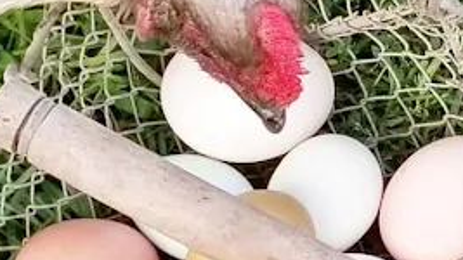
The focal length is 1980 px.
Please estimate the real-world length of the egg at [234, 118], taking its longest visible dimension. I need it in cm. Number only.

6.3

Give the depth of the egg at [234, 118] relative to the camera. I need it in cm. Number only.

73.8

